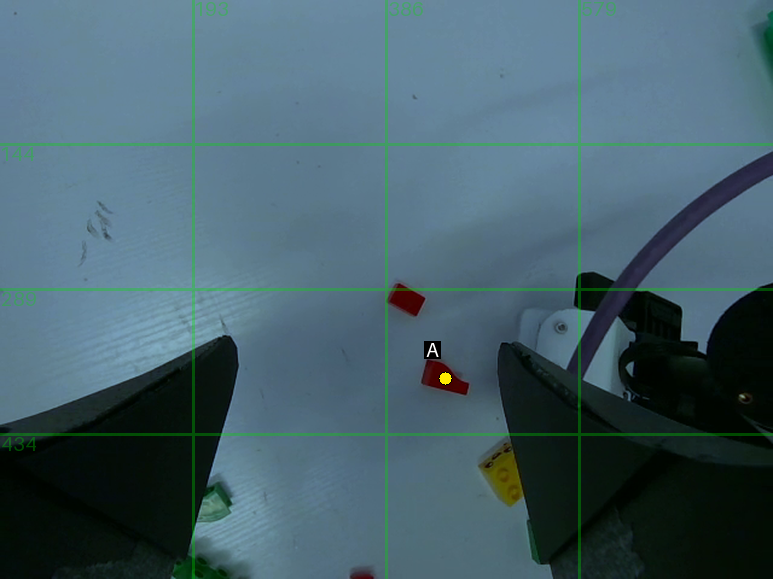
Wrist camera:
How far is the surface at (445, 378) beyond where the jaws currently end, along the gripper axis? Roughly 3.7 inches.
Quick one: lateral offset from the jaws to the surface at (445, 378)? Right by 1.9 inches.
